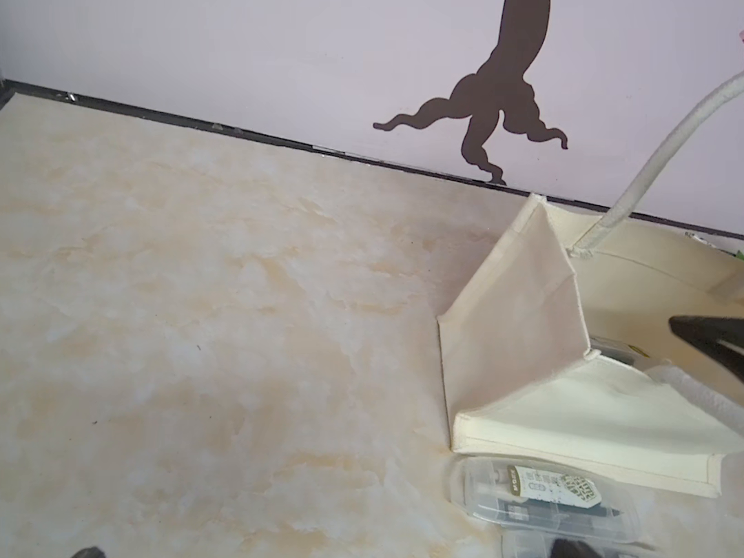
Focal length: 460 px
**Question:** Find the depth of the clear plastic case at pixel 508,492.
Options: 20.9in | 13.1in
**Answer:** 13.1in

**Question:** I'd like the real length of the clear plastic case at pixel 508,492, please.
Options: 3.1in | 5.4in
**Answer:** 5.4in

